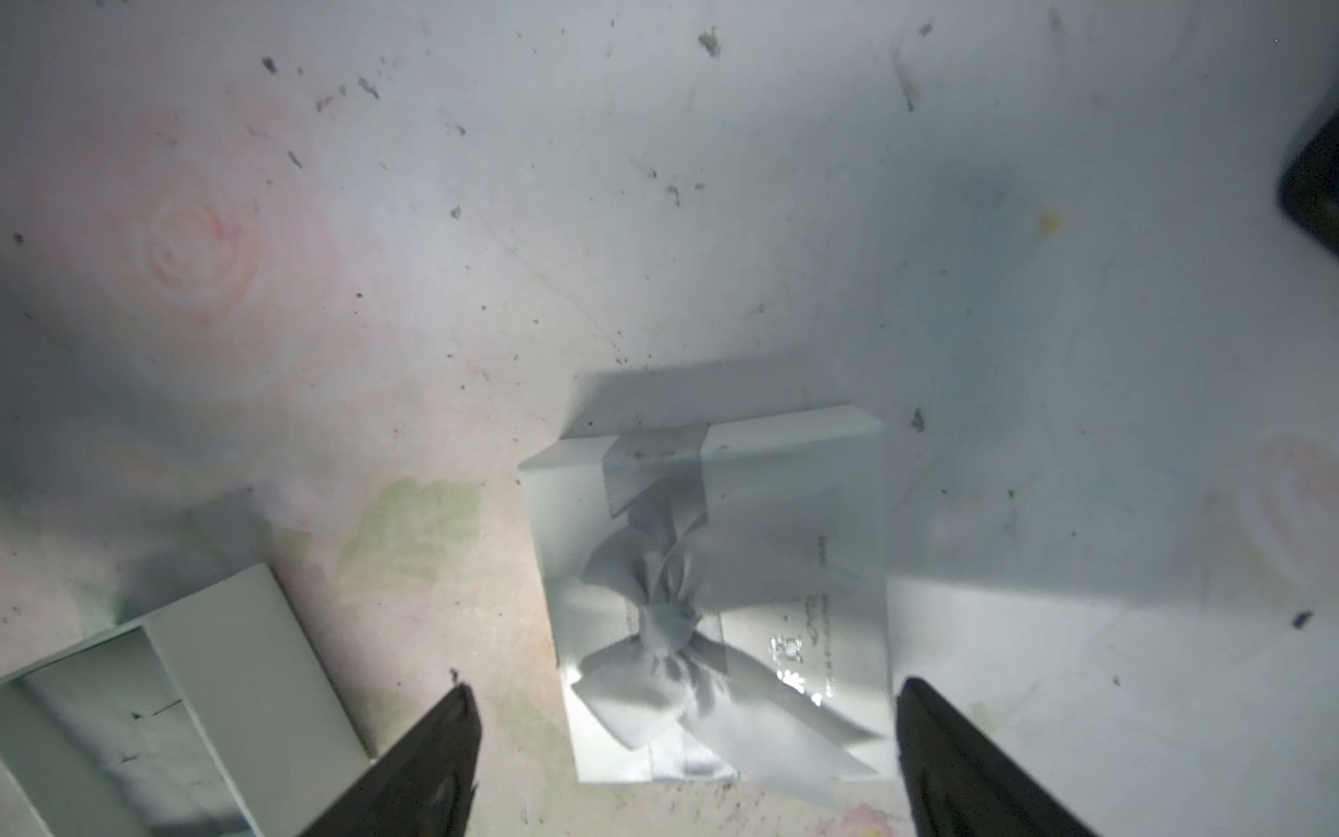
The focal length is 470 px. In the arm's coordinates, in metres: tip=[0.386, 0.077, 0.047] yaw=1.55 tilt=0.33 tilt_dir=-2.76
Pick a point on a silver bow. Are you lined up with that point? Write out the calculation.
Silver bow: at (690, 568)
Where the gripper would land: (683, 676)
Gap right in the picture: about 0.002 m
Gap up in the picture: about 0.022 m
Picture right, in the arm's axes = (cos(yaw), sin(yaw)) = (cos(1.55), sin(1.55)) = (0.021, 1.000)
Picture up, in the arm's axes = (-sin(yaw), cos(yaw)) = (-1.000, 0.021)
Move = gap right * picture right + gap up * picture up = 0.002 * (0.021, 1.000) + 0.022 * (-1.000, 0.021) = (-0.022, 0.002) m
Target = tip + move = (0.386, 0.077) + (-0.022, 0.002) = (0.364, 0.079) m
Distance to move = sqrt((-0.022)^2 + 0.002^2) = 0.022 m
Lined up (within 0.02 m)? 0.022 >= 0.02, so no
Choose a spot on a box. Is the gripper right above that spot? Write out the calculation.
Box: at (178, 727)
Where the gripper would land: (683, 676)
Gap right in the picture: about -0.151 m
Gap up in the picture: about -0.037 m
Picture right, in the arm's axes = (cos(yaw), sin(yaw)) = (cos(1.55), sin(1.55)) = (0.021, 1.000)
Picture up, in the arm's axes = (-sin(yaw), cos(yaw)) = (-1.000, 0.021)
Move = gap right * picture right + gap up * picture up = -0.151 * (0.021, 1.000) + (-0.037) * (-1.000, 0.021) = (0.034, -0.152) m
Target = tip + move = (0.386, 0.077) + (0.034, -0.152) = (0.420, -0.075) m
Distance to move = sqrt(0.034^2 + (-0.152)^2) = 0.156 m
Lined up (within 0.02 m)? 0.156 >= 0.02, so no
